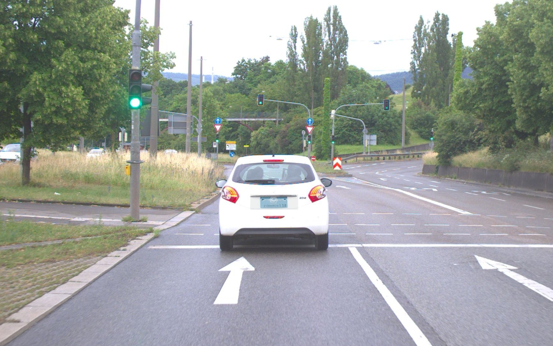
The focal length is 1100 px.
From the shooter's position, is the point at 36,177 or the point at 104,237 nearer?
the point at 104,237

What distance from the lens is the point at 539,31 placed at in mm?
41862

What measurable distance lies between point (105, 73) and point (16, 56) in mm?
2531

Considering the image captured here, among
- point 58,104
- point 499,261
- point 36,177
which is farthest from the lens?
point 36,177

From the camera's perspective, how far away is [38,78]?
3095 cm

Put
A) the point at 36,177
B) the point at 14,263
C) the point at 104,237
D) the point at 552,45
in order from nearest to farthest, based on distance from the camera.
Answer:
the point at 14,263 < the point at 104,237 < the point at 36,177 < the point at 552,45

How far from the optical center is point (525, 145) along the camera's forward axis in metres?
62.8

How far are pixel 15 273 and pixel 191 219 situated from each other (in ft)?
34.6

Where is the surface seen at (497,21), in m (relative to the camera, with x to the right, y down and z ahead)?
(12.22, -8.32, 60.70)

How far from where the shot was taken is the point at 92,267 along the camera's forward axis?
1390cm

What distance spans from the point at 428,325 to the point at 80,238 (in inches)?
341

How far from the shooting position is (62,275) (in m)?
12.8

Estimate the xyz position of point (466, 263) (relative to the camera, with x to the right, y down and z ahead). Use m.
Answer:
(2.50, 1.18, 14.52)

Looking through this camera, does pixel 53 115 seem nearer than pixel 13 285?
No

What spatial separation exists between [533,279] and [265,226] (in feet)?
14.4

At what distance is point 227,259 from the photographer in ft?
50.5

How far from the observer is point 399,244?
689 inches

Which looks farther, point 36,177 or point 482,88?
point 482,88

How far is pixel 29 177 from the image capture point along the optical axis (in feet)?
106

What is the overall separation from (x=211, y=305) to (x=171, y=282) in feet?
5.97

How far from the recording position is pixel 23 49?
100 feet

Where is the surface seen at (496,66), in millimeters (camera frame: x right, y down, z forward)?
(11785, -5648, 58881)

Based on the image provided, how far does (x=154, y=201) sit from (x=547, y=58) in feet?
89.0
